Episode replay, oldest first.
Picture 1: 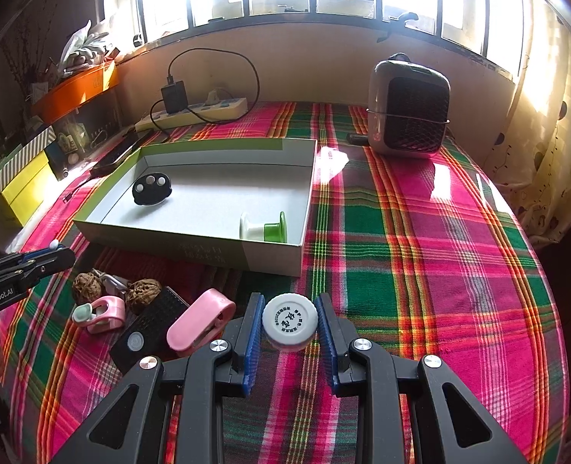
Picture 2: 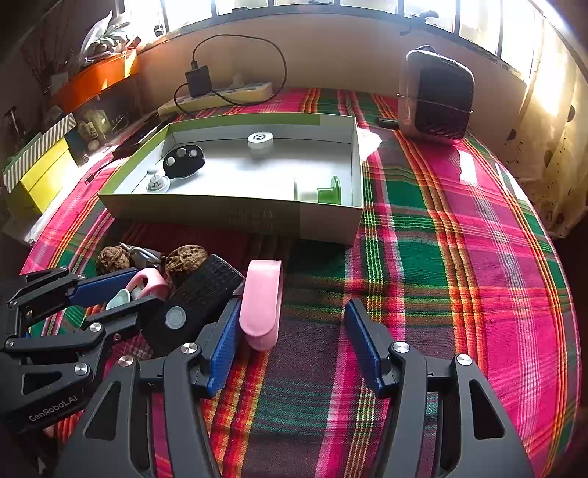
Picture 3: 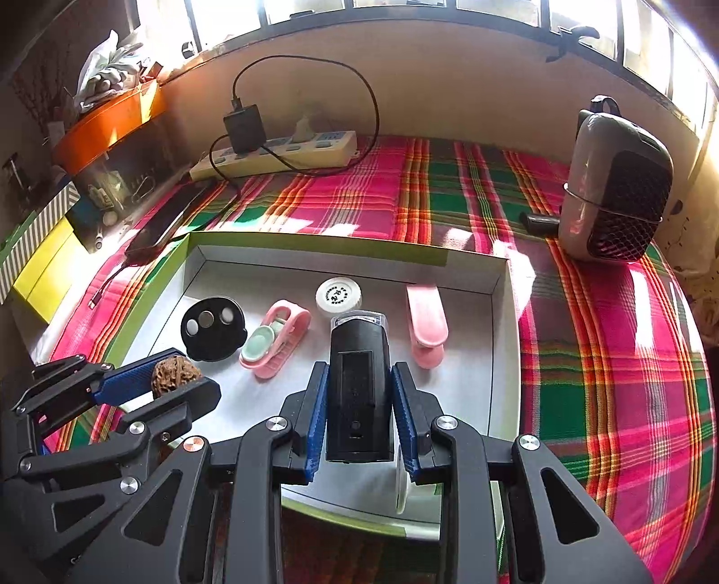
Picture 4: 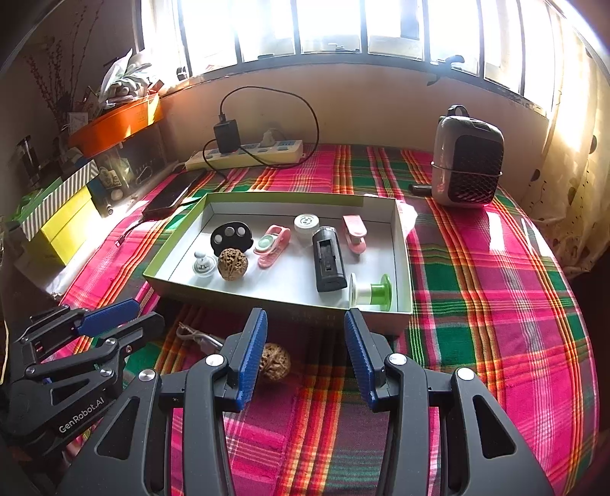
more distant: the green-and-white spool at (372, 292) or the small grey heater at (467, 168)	small grey heater
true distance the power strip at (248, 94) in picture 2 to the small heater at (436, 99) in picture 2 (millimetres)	321
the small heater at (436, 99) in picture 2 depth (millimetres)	196
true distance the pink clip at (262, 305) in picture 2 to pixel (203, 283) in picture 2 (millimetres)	36
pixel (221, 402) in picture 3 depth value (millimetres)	145
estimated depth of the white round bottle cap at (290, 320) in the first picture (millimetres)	104
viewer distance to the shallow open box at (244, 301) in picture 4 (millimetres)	173
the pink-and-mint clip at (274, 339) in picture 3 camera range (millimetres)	145
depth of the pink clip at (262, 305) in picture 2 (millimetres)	105
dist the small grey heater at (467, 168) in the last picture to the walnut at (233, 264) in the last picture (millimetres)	305
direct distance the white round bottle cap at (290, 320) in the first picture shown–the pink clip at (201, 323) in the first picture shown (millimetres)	53
